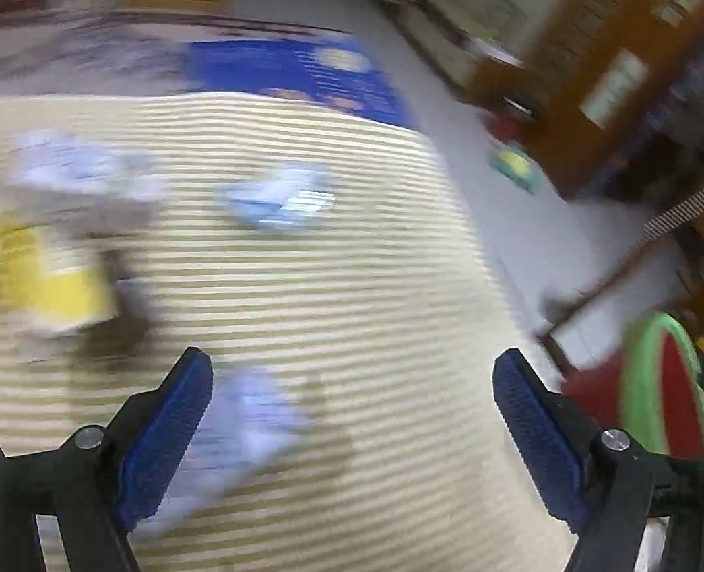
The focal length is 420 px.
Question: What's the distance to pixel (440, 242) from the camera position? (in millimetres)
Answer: 389 millimetres

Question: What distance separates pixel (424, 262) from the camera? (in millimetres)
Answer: 365 millimetres

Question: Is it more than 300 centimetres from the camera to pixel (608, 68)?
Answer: No

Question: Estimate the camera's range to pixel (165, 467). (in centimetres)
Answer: 8 centimetres

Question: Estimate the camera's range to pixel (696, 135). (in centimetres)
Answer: 218 centimetres

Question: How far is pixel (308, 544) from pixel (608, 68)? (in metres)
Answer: 2.47 metres

